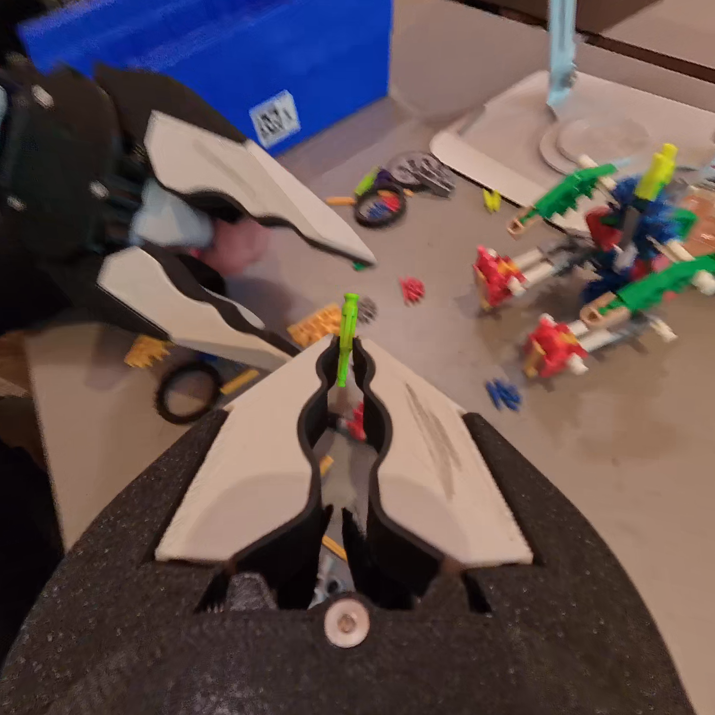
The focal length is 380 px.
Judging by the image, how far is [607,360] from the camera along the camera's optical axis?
0.723ft

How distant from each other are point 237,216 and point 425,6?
1.696 ft

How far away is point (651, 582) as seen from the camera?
0.162 metres

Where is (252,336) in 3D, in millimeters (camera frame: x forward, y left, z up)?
(154, 43, 8)

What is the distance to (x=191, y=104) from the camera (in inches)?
5.89

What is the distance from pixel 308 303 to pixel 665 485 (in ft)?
0.748

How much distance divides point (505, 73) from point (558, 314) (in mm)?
298

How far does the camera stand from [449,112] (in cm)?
37.6

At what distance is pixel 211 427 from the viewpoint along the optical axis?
8.8 centimetres

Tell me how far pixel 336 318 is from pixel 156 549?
205 millimetres

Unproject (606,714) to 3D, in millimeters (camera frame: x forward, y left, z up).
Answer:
(42, -28, -41)

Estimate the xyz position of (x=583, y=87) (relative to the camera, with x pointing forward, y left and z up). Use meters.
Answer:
(0.355, -0.197, 0.235)

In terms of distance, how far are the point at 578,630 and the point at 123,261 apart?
0.619 feet

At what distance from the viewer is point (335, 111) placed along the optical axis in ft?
1.272

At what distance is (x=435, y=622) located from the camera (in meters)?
0.050

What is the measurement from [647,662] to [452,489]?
3.5 cm

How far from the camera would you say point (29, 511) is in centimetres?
24.8

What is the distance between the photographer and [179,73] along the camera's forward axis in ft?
0.938
